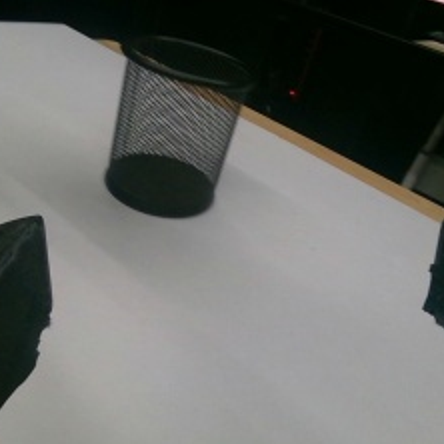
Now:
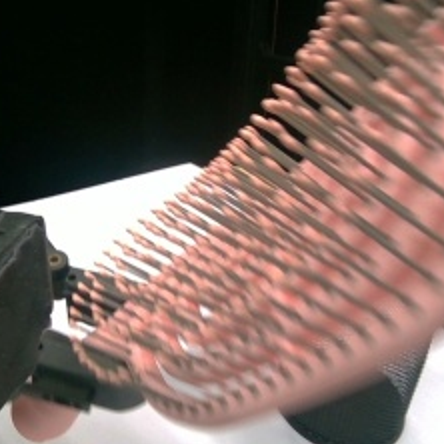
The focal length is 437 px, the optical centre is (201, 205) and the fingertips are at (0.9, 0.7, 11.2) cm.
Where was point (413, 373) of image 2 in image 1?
[217, 158]
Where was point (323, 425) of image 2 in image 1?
[122, 183]
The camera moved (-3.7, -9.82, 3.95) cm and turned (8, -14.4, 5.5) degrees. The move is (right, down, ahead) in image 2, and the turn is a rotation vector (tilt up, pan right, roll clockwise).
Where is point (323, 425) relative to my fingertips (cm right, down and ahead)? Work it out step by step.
Same point in image 1: (122, 183)
Lens distortion: small
Corrected for the turn = (122, 183) rotated by (-8, 14.4, -5.5) degrees = (234, 247)
Shift in y = 247 - 425 = -178 px
Pixels from centre = 247 - 205 = 42 px
Depth = (focal length * move down - pixels from centre * move ahead) / shift = (437 * (-9.82) - 42 * 3.95) / (-178) = (-4291.34 - 165.9) / (-178) = -4457.24 / (-178) = 25.0 cm
Right of the camera = (x - centre x) * depth / focal length = (323 - 201) * 25.0 / 437 = 7.0 cm
Down from the camera = (y - centre y) * depth / focal length = (425 - 205) * 25.0 / 437 = 12.6 cm
From the fingertips = (right, down, depth) - fingertips = (7.0, 12.6, 25.0) - (0.9, 0.7, 11.2) = (6.1, 11.9, 13.8) cm
Is that point where the fingertips would close? no
